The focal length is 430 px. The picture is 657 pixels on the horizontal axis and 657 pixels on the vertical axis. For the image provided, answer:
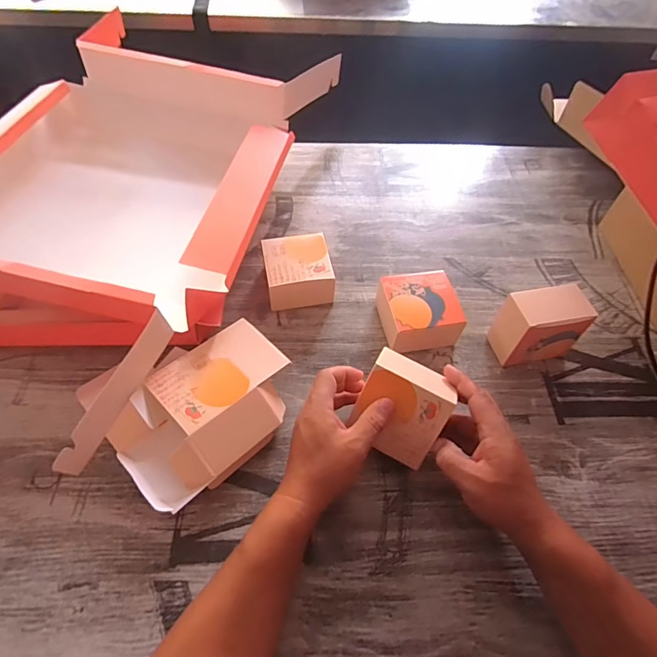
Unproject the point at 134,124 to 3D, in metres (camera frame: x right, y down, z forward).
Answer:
(-0.308, -0.323, 0.689)

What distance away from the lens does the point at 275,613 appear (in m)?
0.35

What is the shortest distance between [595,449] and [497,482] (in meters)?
0.20

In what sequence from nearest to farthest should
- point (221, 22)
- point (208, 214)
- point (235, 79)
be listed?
point (208, 214), point (235, 79), point (221, 22)

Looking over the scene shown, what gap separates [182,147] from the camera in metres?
0.68

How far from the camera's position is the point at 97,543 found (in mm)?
420

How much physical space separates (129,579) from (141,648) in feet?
0.19

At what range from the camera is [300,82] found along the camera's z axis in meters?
0.78

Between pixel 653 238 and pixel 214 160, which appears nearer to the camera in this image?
pixel 653 238

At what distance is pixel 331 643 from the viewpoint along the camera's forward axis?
15.02 inches

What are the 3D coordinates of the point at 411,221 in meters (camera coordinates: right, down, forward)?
(0.134, -0.171, 0.695)

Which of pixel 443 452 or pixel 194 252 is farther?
pixel 194 252

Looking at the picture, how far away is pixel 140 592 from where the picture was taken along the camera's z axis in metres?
0.40

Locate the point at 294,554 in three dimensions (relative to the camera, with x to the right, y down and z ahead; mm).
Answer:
(-28, 185, 357)

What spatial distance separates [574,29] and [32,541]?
1338 millimetres

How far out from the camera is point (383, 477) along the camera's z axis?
0.47 m

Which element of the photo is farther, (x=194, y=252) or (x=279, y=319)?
(x=279, y=319)

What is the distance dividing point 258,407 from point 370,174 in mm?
489

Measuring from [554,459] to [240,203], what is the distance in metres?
0.48

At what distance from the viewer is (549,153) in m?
0.81

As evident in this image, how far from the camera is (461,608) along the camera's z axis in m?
0.40

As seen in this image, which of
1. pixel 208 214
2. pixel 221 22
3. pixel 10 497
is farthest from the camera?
pixel 221 22
